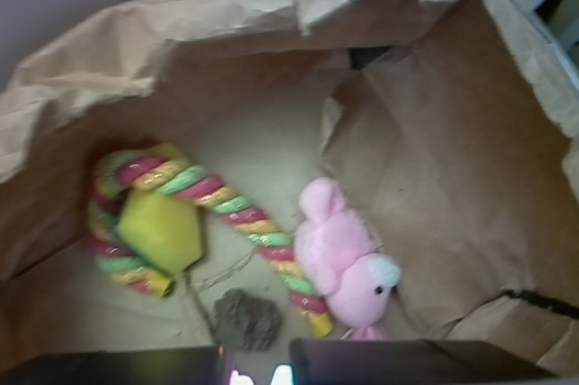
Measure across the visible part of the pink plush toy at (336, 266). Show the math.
Actual size ≈ 3.8 cm
Edge pixels: (313, 281), (373, 243)
Size in the image = √((373 - 313)² + (281 - 243)²) = 71 px
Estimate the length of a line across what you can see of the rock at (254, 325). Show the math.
Actual size ≈ 3.8 cm
Edge pixels: (215, 311), (276, 334)
Size in the image = √((276 - 215)² + (334 - 311)²) = 65 px
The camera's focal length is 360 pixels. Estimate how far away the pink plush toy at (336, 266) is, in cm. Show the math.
Distance = focal length × actual size / size in the image = 360 × 3.8 / 71 = 19.3 cm
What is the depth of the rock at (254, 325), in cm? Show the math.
Distance = focal length × actual size / size in the image = 360 × 3.8 / 65 = 21.0 cm
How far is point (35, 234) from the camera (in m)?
0.202
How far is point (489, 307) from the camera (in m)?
0.196
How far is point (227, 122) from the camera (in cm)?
21.3
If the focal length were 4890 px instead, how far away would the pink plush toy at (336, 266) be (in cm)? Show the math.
Distance = focal length × actual size / size in the image = 4890 × 3.8 / 71 = 261.7 cm
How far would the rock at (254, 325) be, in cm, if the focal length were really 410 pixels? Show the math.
Distance = focal length × actual size / size in the image = 410 × 3.8 / 65 = 24.0 cm
